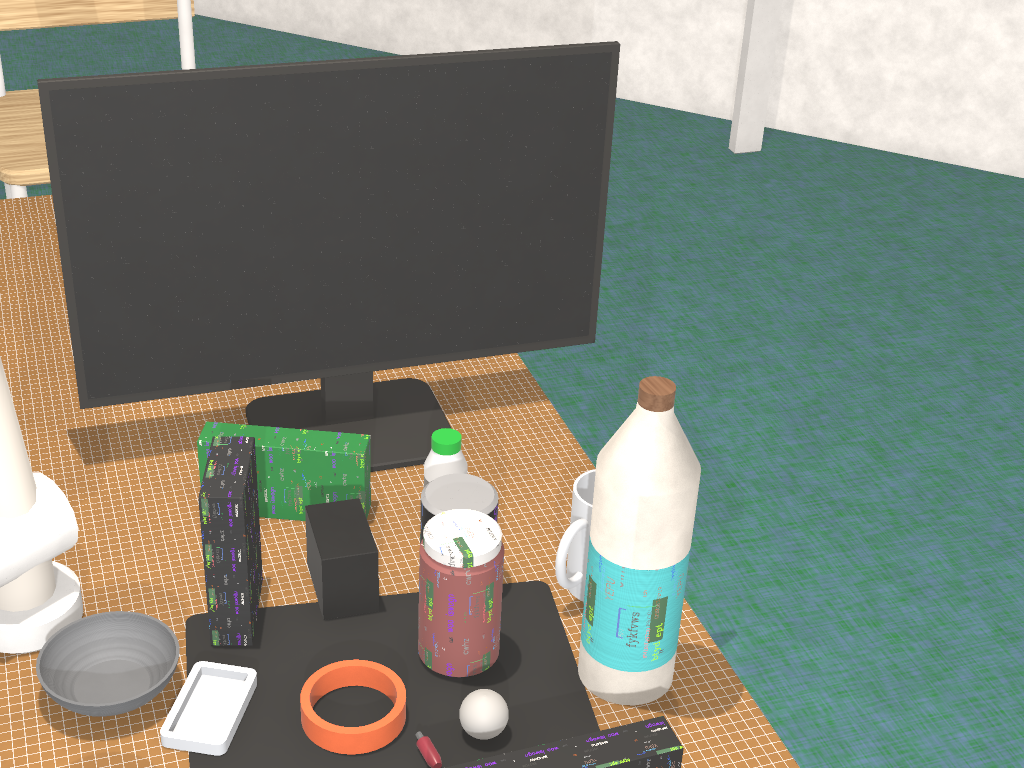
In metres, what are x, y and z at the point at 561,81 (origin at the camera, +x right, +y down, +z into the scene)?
(0.052, -0.315, 1.527)

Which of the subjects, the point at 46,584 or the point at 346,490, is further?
the point at 346,490

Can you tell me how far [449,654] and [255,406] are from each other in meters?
0.496

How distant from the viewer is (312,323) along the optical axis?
1.581m

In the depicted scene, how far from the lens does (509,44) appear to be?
14.548 ft

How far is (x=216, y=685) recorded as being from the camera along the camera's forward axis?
131.3 cm

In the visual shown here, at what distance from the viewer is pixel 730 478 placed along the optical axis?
2708mm

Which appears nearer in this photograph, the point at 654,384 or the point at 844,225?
the point at 654,384

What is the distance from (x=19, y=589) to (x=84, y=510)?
209 mm

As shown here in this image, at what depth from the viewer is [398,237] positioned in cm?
156.1

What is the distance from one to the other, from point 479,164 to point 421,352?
0.230m

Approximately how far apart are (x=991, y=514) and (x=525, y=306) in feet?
4.412

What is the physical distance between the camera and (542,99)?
153.0cm

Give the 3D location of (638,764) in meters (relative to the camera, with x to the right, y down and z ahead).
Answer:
(0.104, 0.312, 1.204)

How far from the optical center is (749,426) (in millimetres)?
2862

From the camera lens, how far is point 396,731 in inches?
49.98

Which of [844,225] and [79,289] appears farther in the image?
[844,225]

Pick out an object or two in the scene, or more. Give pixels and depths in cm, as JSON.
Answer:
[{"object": "box", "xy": [342, 558], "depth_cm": 136.5}, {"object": "plug", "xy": [428, 751], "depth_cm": 124.4}]
